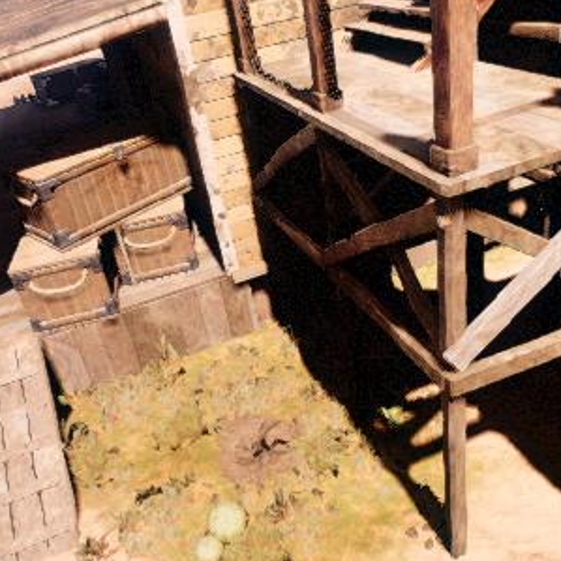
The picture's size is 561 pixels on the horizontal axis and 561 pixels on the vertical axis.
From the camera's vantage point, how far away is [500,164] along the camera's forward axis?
3259 mm

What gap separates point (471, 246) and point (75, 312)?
447 cm

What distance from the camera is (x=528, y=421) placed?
20.0 ft

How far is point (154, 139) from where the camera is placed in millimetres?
7171

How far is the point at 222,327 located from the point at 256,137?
257 cm

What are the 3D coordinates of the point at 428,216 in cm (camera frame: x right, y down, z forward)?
(85, -37, 343)

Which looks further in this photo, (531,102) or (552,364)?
(552,364)

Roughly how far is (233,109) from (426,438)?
4014 millimetres

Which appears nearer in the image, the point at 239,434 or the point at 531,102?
the point at 531,102

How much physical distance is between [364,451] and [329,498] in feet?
2.09

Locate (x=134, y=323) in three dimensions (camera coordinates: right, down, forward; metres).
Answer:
(-1.78, 0.51, 7.33)

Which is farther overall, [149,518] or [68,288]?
[68,288]

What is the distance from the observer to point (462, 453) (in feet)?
14.4

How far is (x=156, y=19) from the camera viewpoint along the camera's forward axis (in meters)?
5.87

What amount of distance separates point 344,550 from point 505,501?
149cm

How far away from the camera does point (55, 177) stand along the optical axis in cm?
641

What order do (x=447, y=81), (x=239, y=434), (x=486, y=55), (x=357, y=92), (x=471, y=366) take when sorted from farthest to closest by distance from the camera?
1. (x=486, y=55)
2. (x=239, y=434)
3. (x=357, y=92)
4. (x=471, y=366)
5. (x=447, y=81)

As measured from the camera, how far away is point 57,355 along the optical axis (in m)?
7.15

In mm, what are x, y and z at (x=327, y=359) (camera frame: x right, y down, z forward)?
(567, 943, 7339)

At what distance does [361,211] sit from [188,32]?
2.97 meters

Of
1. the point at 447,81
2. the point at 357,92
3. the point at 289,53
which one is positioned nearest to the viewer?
the point at 447,81

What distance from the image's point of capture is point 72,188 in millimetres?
6615

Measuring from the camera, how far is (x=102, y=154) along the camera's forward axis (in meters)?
6.72
